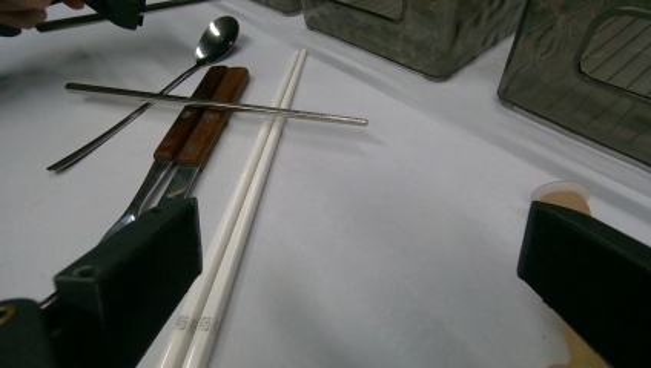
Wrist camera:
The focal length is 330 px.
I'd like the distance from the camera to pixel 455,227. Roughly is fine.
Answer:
15 centimeters.
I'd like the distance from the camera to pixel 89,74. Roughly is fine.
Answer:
30 centimeters.
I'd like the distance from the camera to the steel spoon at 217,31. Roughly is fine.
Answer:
28 centimeters.
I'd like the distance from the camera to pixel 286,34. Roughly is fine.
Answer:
30 centimeters.
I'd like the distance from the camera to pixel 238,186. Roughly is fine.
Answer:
18 centimeters.
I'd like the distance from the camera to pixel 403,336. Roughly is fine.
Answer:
12 centimeters.
